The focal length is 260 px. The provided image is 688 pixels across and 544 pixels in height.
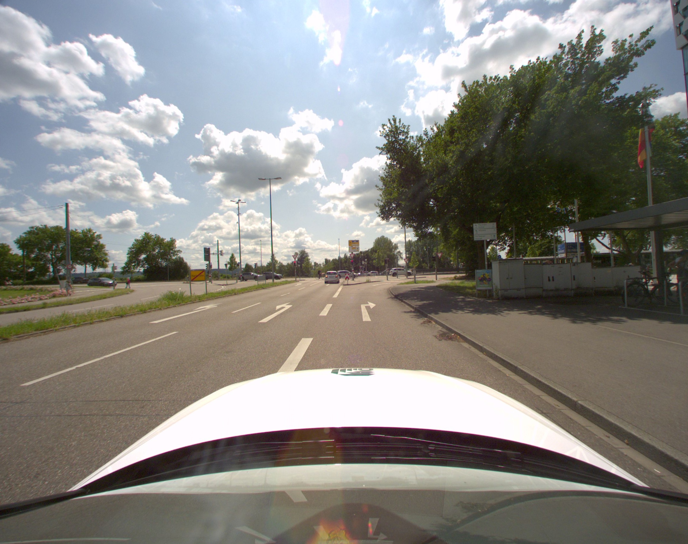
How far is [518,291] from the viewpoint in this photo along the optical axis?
1024cm

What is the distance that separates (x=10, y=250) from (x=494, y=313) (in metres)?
124

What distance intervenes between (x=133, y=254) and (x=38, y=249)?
2726 centimetres

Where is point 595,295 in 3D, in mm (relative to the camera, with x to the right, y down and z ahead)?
(10005, 990, 10450)

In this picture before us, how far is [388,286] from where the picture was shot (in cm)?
2344

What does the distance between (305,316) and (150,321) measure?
476cm

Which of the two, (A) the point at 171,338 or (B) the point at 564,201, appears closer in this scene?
(A) the point at 171,338

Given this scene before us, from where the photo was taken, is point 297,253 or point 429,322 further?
point 297,253

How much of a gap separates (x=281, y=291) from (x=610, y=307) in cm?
1791

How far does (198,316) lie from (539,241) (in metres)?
39.8

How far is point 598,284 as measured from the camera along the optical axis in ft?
34.2

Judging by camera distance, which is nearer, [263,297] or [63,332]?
[63,332]

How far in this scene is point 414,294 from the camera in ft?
46.1

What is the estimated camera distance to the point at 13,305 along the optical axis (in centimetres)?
1690

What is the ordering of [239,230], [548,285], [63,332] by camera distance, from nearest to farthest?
[63,332] < [548,285] < [239,230]

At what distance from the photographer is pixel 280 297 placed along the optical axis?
15163mm

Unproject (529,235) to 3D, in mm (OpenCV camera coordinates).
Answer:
(23981, -4572, 34121)

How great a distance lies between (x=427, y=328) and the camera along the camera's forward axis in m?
6.66

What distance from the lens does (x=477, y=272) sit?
11559 mm

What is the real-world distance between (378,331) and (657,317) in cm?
646

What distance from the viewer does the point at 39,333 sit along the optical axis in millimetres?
6529

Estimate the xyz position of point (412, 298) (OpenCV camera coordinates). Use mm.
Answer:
(3044, 1339, 12238)

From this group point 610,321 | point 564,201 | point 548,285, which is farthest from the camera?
point 564,201
